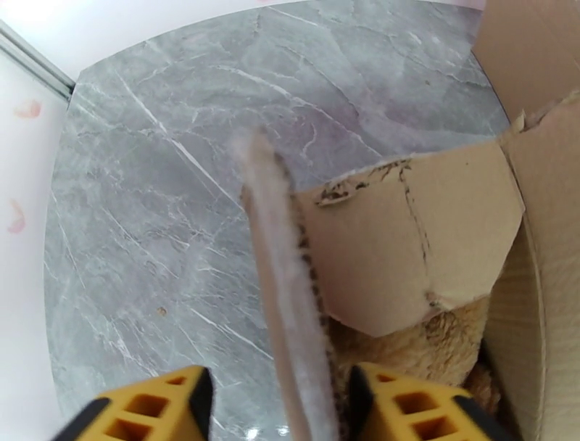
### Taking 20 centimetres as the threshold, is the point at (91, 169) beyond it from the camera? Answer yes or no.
yes

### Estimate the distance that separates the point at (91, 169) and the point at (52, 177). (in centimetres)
10.2

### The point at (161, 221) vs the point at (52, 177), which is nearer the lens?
point at (161, 221)

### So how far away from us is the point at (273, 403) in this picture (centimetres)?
26.4

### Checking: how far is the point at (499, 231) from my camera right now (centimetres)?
10.9

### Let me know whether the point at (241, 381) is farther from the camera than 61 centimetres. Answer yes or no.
no

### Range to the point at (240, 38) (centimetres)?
35.2

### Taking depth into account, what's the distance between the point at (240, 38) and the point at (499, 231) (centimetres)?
38.5

